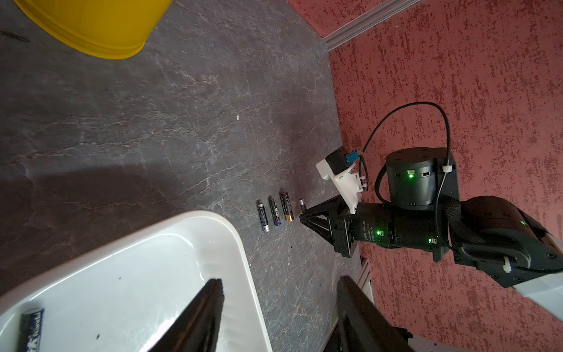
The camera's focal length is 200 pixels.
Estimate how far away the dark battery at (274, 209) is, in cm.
31.7
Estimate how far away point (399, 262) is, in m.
0.652
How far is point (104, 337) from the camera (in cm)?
15.2
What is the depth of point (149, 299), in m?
0.178
